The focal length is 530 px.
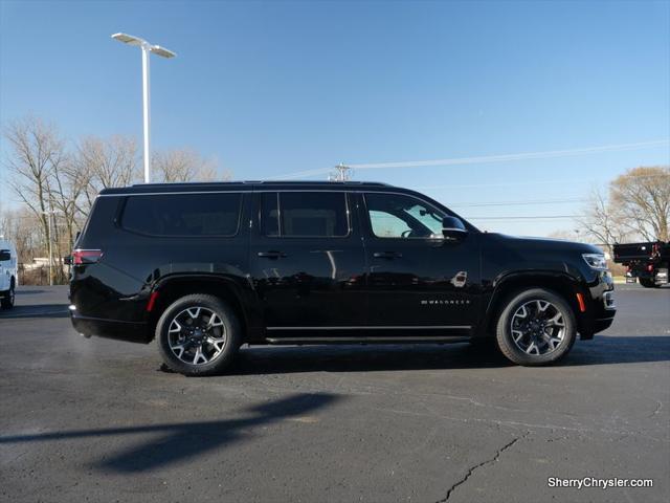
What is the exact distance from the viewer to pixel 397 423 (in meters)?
3.98

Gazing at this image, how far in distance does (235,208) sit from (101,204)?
143 centimetres

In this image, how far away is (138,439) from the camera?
12.1 feet

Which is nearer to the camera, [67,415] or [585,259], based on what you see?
[67,415]

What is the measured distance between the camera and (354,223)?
18.6ft

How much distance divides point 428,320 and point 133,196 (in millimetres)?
3406

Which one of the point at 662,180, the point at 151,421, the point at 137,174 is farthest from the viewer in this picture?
the point at 662,180

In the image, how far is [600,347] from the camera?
7.15 m

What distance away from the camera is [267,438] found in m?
3.71

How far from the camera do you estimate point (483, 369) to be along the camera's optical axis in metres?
5.79

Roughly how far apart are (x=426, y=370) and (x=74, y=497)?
375 centimetres

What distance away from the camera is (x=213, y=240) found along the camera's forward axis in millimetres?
5539

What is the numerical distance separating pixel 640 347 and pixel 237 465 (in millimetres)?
6142

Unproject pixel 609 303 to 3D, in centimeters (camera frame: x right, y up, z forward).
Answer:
(304, -57, 589)

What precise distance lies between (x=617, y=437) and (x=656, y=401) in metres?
1.17

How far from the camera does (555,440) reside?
3.68 metres

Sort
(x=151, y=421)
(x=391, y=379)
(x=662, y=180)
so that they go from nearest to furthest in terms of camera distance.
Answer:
(x=151, y=421), (x=391, y=379), (x=662, y=180)

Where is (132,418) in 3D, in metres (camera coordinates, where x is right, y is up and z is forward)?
(-1.57, -1.30, 4.13)

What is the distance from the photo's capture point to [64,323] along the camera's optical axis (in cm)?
1036

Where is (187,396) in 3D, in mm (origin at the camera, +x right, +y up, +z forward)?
(-1307, -1288, 4727)

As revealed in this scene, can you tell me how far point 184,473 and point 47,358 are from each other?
4.28 m

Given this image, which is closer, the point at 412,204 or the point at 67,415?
the point at 67,415

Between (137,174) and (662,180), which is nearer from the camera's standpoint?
(137,174)
